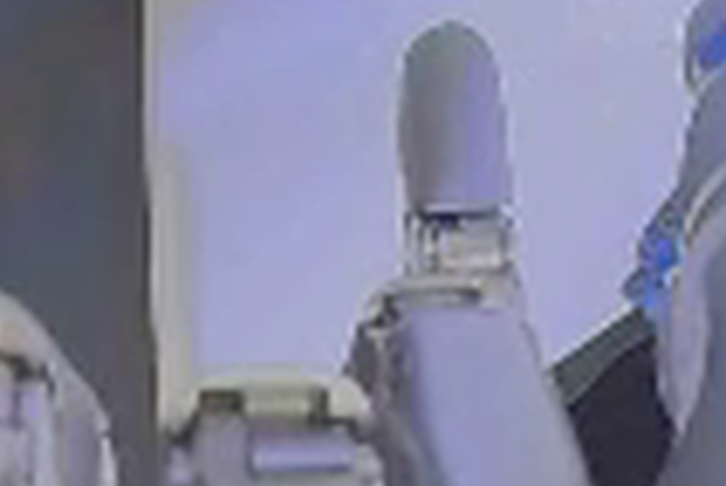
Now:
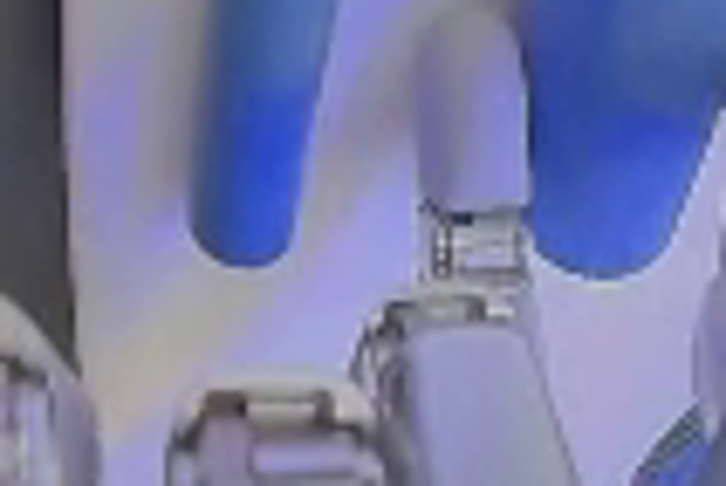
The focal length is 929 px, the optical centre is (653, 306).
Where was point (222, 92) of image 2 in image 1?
out of view
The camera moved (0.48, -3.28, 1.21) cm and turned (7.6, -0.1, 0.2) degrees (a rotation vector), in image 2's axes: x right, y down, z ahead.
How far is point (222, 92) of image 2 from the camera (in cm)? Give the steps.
In image 1: out of view, so can't triangulate
Depth by eye: about 9.3 cm
